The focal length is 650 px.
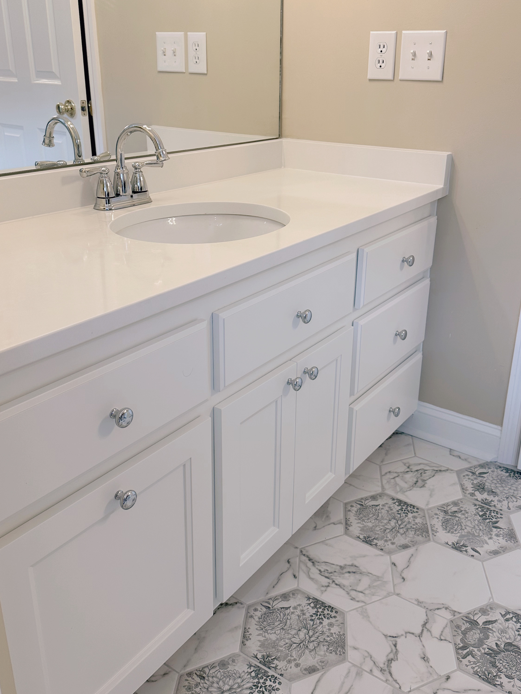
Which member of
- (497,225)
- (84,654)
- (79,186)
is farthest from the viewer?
(497,225)

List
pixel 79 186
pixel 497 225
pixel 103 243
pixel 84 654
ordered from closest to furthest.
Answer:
pixel 84 654, pixel 103 243, pixel 79 186, pixel 497 225

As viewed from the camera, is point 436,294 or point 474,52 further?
point 436,294

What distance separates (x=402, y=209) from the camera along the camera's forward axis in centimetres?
154

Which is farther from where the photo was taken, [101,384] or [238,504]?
[238,504]

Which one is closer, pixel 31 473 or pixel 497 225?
pixel 31 473

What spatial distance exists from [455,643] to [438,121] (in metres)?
1.27

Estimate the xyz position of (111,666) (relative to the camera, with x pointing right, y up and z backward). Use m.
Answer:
(-0.23, -0.49, -1.03)

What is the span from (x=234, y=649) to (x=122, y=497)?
567 mm

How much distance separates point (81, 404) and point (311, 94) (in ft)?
4.53

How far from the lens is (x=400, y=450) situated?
2017mm

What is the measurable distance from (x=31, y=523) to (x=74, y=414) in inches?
5.6

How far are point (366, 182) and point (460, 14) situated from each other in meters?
0.47

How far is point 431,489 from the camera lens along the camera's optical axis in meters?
1.83

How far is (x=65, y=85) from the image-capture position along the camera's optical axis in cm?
134

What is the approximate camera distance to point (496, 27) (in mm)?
1558

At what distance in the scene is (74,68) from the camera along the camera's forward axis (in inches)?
53.0

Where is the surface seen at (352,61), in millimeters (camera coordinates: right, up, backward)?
(257, 796, -1786)

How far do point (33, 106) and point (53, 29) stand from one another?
0.52ft

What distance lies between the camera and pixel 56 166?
136cm

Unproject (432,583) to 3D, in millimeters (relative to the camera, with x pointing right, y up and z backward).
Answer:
(391, -537, -1494)

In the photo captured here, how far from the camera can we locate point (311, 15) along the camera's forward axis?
182 centimetres

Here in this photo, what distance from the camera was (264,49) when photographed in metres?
1.87
